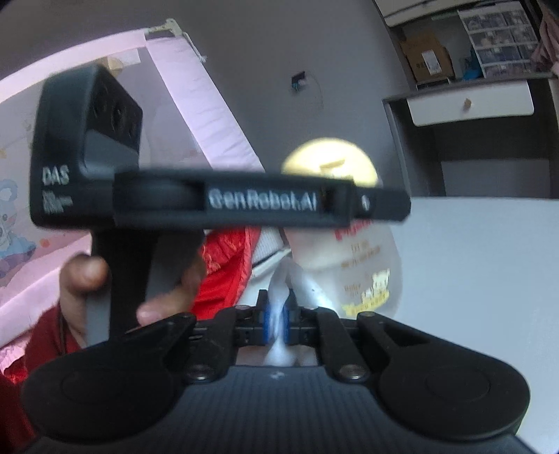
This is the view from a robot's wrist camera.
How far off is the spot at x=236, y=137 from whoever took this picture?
692 millimetres or so.
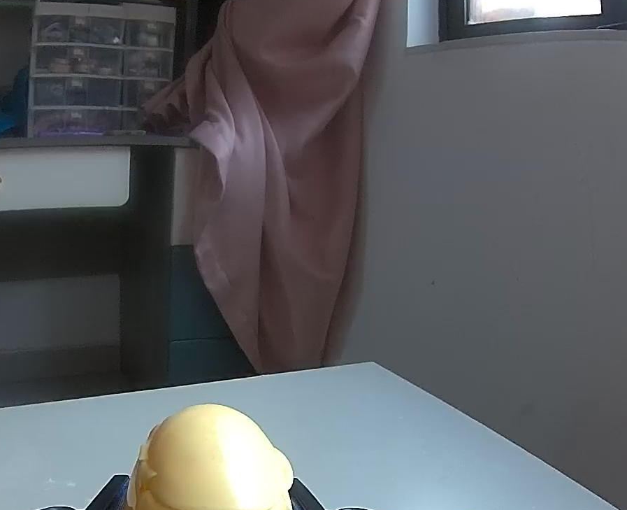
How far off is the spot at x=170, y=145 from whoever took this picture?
1051 millimetres or so.
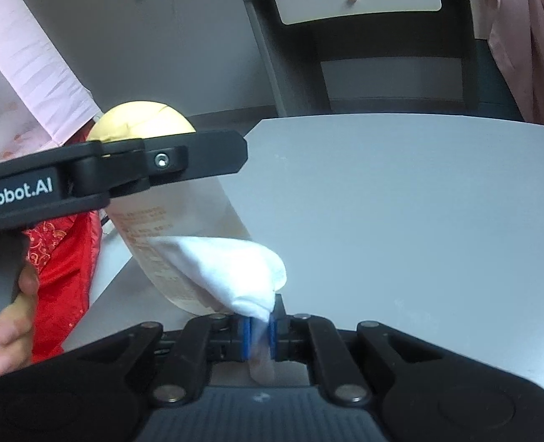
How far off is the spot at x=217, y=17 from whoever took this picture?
1503 millimetres or so.
